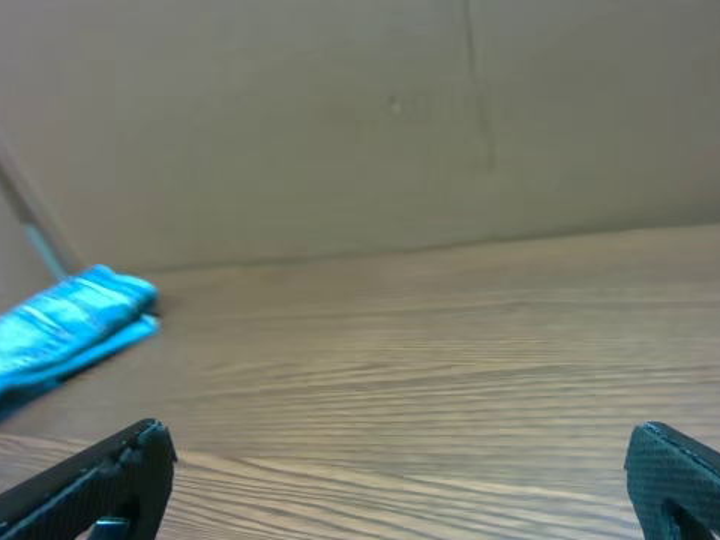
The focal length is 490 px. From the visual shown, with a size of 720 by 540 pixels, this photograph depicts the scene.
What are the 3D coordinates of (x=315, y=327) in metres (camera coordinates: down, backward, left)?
(0.065, -0.552, 0.048)

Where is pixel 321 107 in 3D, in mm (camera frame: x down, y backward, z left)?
(-203, -610, 46)

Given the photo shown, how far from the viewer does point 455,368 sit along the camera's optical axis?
0.417 meters

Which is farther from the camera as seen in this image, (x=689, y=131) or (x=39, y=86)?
(x=39, y=86)

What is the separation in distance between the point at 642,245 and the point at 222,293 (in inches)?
21.96

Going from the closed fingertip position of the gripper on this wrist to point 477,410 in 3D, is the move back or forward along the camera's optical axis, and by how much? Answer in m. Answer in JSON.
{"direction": "forward", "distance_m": 0.269}

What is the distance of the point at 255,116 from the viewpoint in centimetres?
65.2

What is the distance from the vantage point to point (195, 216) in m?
0.797

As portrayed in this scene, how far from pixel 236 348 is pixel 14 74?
0.588 metres

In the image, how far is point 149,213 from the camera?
2.733ft

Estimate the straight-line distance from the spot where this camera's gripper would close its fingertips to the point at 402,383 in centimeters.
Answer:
33.1

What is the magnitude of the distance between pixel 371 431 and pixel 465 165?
348 mm

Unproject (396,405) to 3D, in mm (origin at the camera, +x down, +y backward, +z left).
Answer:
(110, -394, -31)

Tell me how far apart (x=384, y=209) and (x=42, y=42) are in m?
0.543

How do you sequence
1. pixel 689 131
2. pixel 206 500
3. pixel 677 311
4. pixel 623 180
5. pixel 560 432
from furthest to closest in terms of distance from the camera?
pixel 623 180, pixel 689 131, pixel 677 311, pixel 206 500, pixel 560 432

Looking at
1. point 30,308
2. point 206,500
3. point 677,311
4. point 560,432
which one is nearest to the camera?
point 560,432

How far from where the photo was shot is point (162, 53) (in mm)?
653

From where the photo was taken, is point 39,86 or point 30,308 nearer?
point 30,308

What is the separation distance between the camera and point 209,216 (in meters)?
0.785

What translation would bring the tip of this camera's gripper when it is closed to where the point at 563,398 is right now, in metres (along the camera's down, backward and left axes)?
(0.060, -0.253, -0.142)

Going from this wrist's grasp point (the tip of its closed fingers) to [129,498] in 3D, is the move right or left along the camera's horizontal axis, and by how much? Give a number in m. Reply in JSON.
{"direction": "left", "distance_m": 0.046}

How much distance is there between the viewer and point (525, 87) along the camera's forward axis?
51.5cm

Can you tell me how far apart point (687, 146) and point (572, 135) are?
11.9 centimetres

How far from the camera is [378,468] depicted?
341mm

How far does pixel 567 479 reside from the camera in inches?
11.30

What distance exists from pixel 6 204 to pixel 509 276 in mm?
991

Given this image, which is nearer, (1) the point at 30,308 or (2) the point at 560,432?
(2) the point at 560,432
